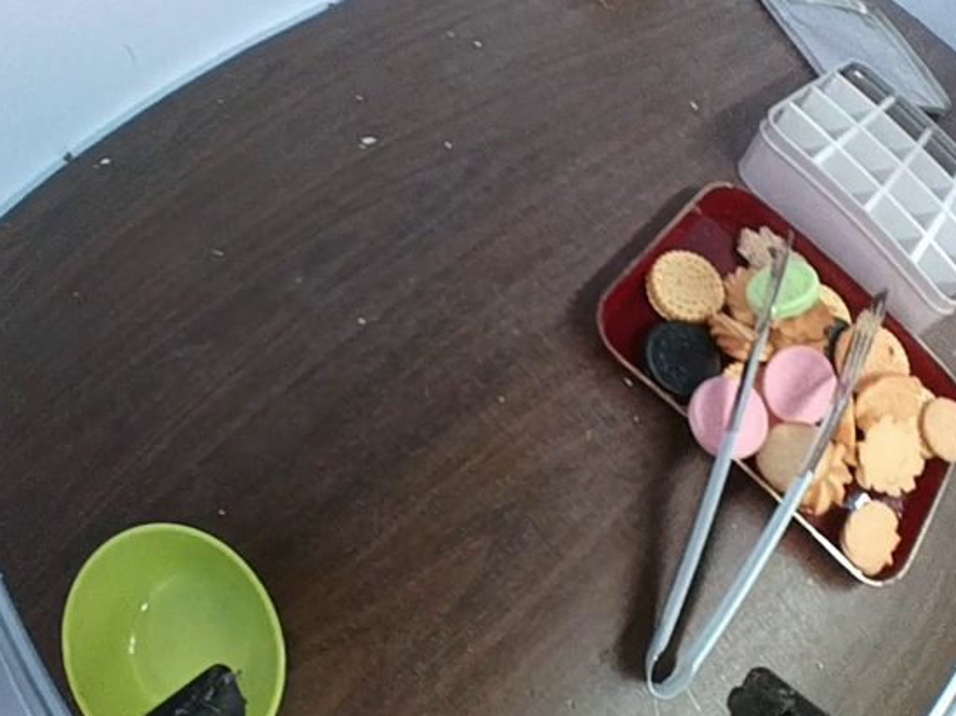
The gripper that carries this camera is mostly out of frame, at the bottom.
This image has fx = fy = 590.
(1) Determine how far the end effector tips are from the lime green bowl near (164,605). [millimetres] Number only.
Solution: 230
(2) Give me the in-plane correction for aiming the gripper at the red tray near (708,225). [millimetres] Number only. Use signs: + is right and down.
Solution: (143, -51)
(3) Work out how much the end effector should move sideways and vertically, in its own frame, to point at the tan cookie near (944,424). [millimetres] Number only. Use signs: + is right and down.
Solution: (290, 44)
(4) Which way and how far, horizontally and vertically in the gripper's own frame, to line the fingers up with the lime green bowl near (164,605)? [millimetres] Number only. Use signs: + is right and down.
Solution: (-162, 107)
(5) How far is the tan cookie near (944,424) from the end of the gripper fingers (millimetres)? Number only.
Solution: 357
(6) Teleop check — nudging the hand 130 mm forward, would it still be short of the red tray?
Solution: yes
